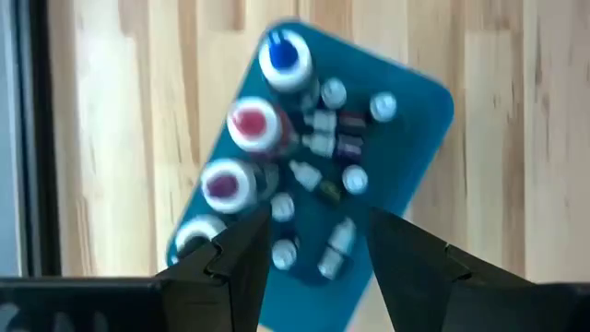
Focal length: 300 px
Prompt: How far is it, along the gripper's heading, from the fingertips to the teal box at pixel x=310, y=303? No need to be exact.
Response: roughly 8 cm

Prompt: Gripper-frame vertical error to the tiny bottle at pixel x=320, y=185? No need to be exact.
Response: down by 4 cm

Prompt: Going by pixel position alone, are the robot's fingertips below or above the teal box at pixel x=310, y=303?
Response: above

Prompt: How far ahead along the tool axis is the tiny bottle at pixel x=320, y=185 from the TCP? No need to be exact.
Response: roughly 12 cm

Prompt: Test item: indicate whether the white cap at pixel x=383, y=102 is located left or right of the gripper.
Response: right

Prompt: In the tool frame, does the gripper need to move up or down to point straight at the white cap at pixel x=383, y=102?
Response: up

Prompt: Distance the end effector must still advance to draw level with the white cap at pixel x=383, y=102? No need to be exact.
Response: roughly 11 cm

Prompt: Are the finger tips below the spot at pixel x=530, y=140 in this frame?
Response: yes

